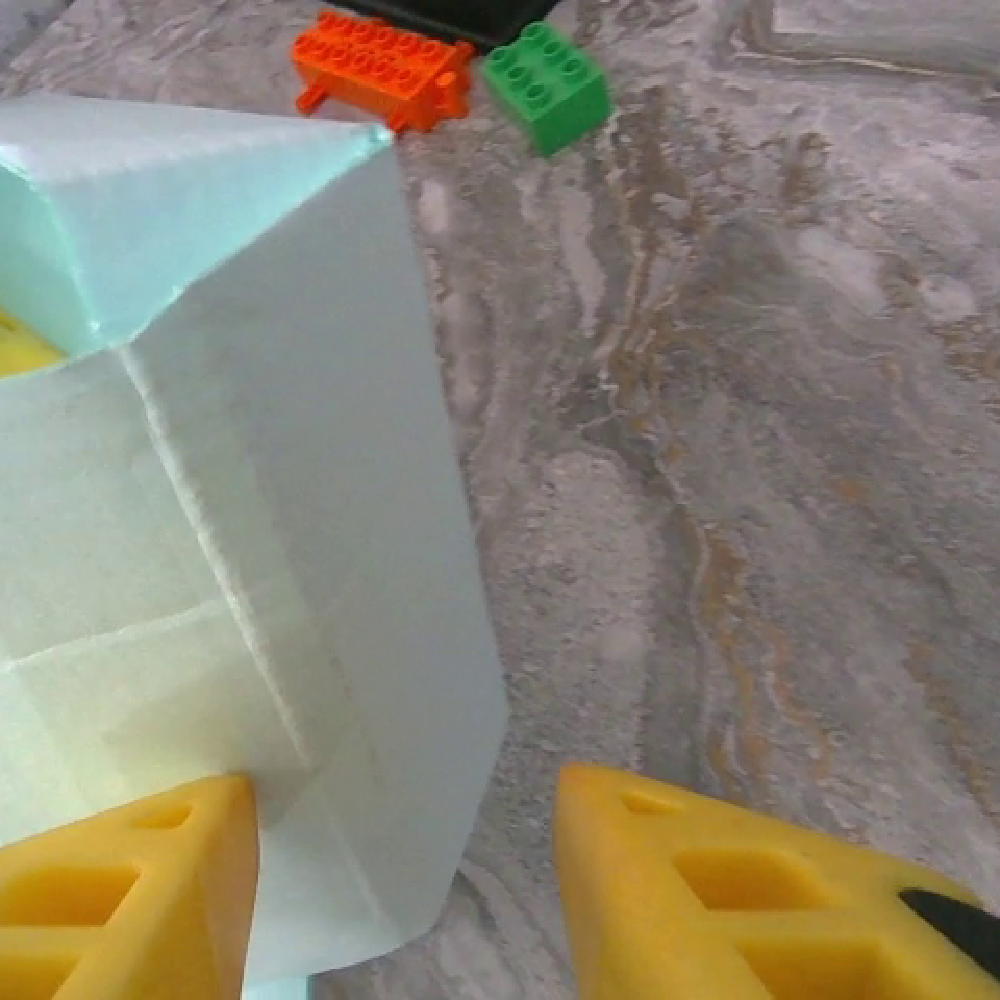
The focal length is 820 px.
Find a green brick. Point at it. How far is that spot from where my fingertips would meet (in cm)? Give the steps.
Where the fingertips would meet: pixel (405, 809), depth ≈ 9.3 cm
Green brick: pixel (544, 86), depth ≈ 30.7 cm
Ahead = object depth - fingertip depth = 30.7 - 9.3 = 21.4 cm
Right of the fingertips ≈ 5.5 cm
Down from the fingertips ≈ -19.3 cm
Total distance = √(ahead² + right² + down²) = √(21.4² + 5.5² + (-19.3)²) = 29.3 cm
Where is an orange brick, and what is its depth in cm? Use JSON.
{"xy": [384, 63], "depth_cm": 35.9}
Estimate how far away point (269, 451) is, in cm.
8.1
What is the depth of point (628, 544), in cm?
24.0
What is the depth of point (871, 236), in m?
0.249
